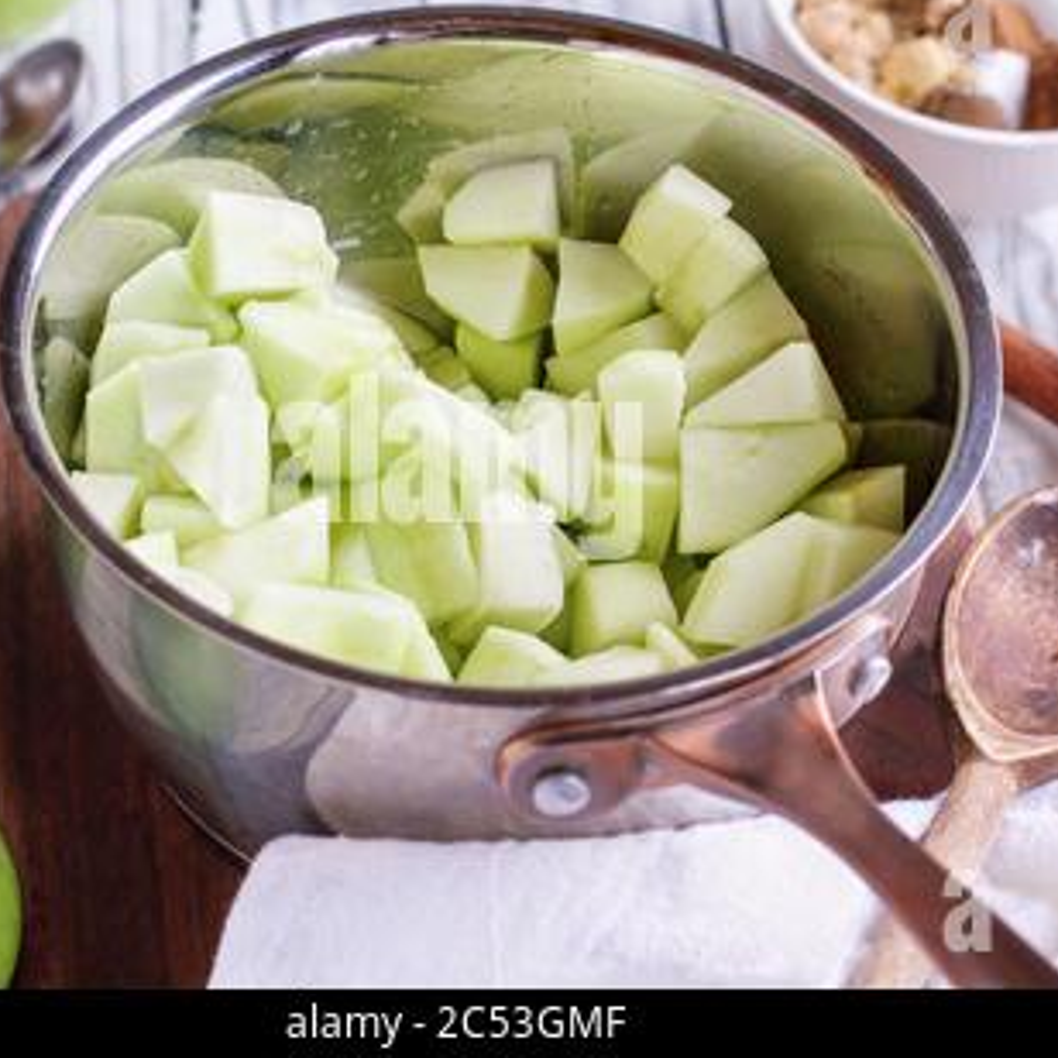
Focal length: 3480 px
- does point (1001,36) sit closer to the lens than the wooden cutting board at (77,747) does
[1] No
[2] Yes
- 1
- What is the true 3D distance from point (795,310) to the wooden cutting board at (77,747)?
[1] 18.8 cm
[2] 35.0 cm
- 1
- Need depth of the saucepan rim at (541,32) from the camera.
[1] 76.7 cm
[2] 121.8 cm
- 1
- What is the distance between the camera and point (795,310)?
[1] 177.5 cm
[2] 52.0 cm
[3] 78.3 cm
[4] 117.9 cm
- 3
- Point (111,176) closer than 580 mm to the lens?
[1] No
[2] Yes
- 1
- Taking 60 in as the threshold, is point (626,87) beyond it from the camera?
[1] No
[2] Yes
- 1
